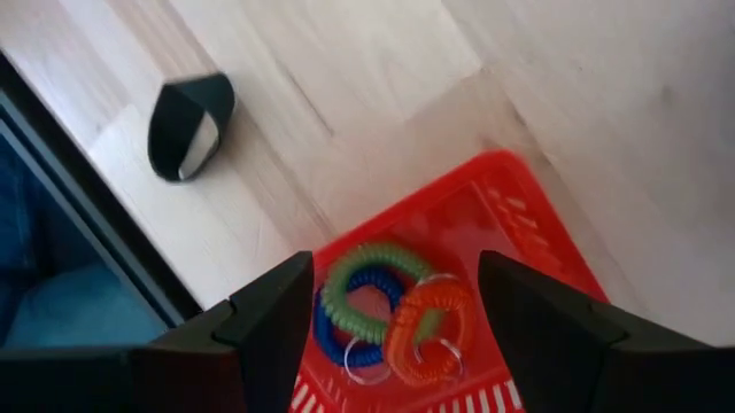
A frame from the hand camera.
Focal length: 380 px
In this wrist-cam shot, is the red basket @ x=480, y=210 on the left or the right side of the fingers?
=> My answer: right.
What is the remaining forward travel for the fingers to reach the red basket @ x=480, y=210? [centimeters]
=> Around 5.1 cm to go.
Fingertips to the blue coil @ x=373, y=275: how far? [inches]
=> Something like 2.3 in.
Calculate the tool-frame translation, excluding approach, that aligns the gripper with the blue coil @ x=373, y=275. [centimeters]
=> Move the gripper 0.7 cm left and 3.1 cm down.
